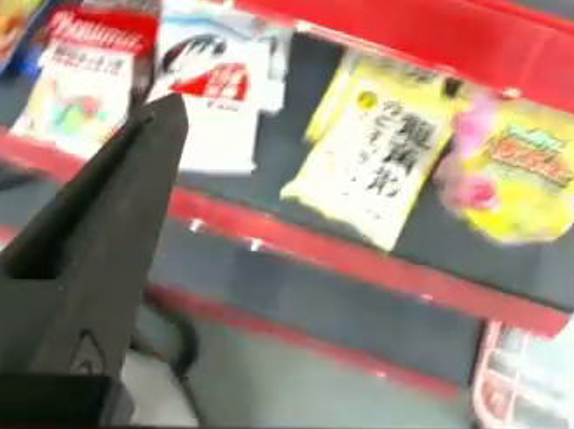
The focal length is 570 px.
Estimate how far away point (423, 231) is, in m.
0.62
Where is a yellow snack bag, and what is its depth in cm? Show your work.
Location: (381, 143)
Opposite edges: (337, 219), (405, 85)
Apparent size = √((405 − 337)² + (219 − 85)²) = 150 px
True size ≈ 17.5 cm
Distance from the camera = focal length × true size ÷ apparent size = 570 × 17.5 ÷ 150 = 66.5 cm
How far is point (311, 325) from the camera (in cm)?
94.6
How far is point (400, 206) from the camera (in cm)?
60.9
